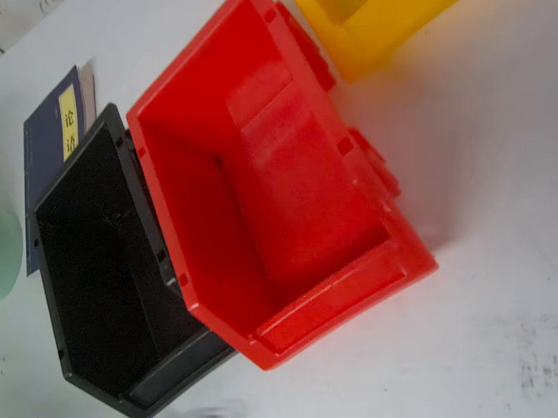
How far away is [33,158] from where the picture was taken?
488mm

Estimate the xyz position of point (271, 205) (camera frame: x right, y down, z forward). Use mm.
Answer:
(-5, -1, 298)

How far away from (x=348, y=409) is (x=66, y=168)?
0.261 metres

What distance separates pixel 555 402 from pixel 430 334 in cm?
6.5

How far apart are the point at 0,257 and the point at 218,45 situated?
0.377m

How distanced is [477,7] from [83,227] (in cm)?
32.9

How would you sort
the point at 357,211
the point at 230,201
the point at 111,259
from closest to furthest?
1. the point at 357,211
2. the point at 230,201
3. the point at 111,259

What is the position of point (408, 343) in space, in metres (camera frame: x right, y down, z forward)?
(0.076, 0.074, 0.231)

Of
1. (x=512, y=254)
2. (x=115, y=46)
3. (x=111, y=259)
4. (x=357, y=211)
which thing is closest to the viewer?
(x=512, y=254)

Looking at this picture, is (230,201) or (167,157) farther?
(230,201)

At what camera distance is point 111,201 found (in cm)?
36.0

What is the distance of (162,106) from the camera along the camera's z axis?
0.915 feet

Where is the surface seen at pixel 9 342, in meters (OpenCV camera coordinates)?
(-0.315, 0.147, 0.467)

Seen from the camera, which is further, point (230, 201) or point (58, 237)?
point (58, 237)

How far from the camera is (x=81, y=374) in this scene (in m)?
0.272

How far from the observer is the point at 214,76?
0.278 m

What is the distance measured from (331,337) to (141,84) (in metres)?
0.300

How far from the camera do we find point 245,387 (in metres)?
0.283

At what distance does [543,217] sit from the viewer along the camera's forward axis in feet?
0.688

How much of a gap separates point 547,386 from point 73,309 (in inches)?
12.04

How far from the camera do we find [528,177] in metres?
0.218

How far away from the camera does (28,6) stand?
0.581 meters

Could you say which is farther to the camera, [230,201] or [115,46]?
[115,46]
